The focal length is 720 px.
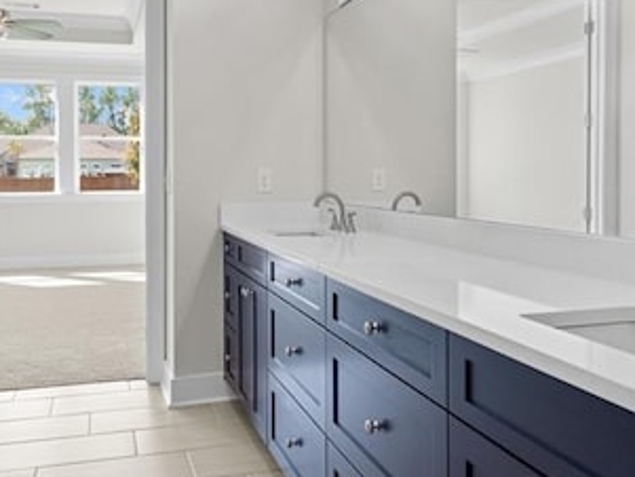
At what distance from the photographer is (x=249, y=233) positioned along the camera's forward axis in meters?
2.90

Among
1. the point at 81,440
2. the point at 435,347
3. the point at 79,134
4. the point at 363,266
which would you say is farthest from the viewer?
the point at 79,134

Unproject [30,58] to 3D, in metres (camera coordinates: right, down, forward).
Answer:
(-3.23, -2.03, 7.80)

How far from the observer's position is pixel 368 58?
10.1ft

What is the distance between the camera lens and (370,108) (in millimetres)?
3088

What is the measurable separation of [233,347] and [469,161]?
57.2 inches

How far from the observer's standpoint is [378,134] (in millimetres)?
3024

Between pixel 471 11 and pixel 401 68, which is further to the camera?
pixel 401 68

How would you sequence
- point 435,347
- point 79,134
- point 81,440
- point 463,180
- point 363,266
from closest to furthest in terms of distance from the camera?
1. point 435,347
2. point 363,266
3. point 463,180
4. point 81,440
5. point 79,134

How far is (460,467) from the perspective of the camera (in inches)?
52.1

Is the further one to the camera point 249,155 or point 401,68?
point 249,155

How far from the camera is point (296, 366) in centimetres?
231

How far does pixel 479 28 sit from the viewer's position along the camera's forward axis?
225 centimetres

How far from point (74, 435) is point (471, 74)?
2162 mm

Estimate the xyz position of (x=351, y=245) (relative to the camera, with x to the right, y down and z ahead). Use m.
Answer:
(0.12, 0.02, 2.59)

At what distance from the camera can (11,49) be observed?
760 cm

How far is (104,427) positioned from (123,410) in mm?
223

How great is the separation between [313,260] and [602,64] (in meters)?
0.94

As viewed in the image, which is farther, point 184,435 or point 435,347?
point 184,435

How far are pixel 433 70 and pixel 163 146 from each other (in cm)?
163

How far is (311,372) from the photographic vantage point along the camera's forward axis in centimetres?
217

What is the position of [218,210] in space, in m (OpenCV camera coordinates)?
(-0.48, -0.14, 3.45)

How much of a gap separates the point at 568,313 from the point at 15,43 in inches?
295
